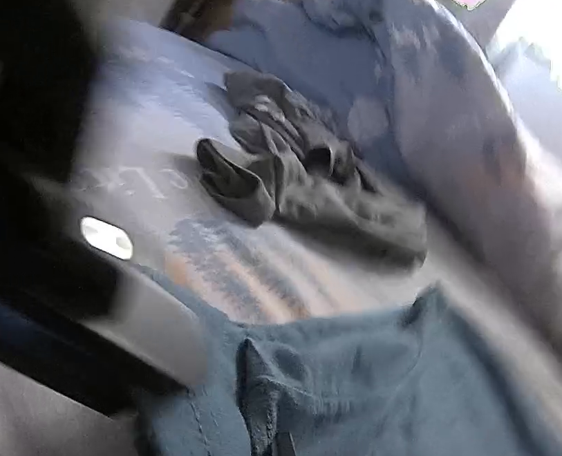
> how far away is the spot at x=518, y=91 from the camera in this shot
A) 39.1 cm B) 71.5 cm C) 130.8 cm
C)
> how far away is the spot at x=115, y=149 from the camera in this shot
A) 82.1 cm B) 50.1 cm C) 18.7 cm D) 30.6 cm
D)
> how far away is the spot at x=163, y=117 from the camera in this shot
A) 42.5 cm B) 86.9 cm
A)
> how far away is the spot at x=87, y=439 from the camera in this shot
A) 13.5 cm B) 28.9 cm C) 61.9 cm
A)
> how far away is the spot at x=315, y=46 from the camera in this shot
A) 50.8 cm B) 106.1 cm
B)
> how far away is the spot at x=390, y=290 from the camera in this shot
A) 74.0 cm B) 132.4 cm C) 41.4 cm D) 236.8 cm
C)
